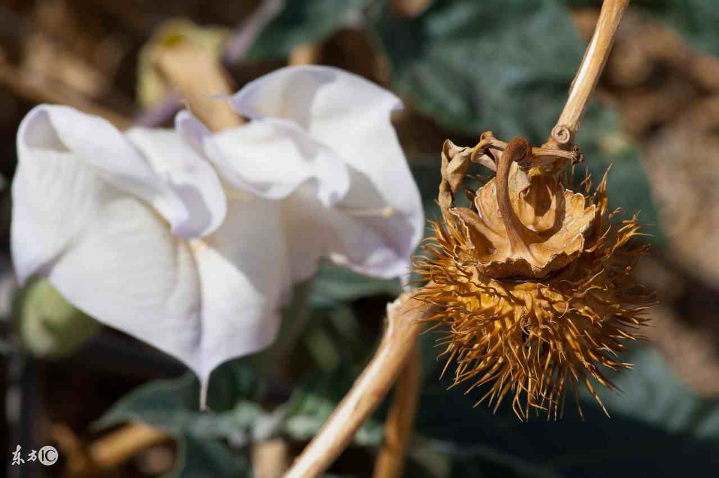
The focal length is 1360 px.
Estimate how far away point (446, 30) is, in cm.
44.3
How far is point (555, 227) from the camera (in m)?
0.267
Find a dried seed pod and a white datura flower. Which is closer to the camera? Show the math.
Dried seed pod: pixel (531, 282), depth ≈ 26.7 cm
White datura flower: pixel (215, 210), depth ≈ 29.9 cm
Compare the depths: 26.7 < 29.9
Closer: dried seed pod
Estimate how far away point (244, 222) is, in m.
0.312
